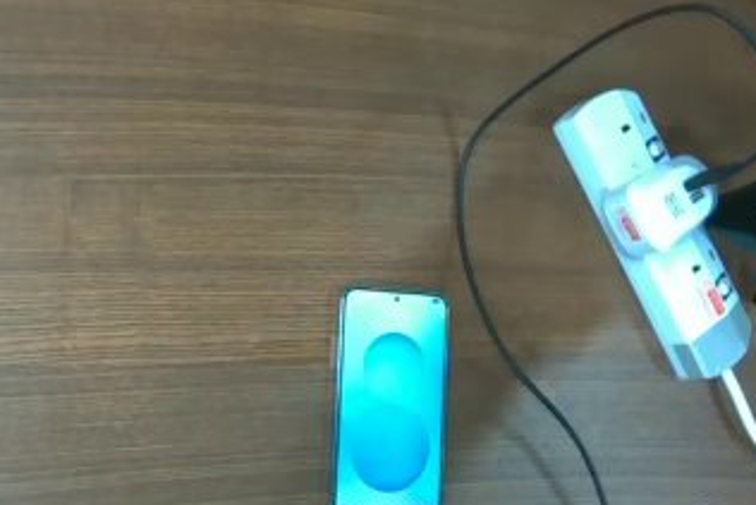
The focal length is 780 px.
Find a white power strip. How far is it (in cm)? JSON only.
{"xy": [606, 135], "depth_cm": 51.8}
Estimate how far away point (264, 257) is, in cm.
46.5
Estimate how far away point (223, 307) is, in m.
0.454
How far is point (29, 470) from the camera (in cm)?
41.3
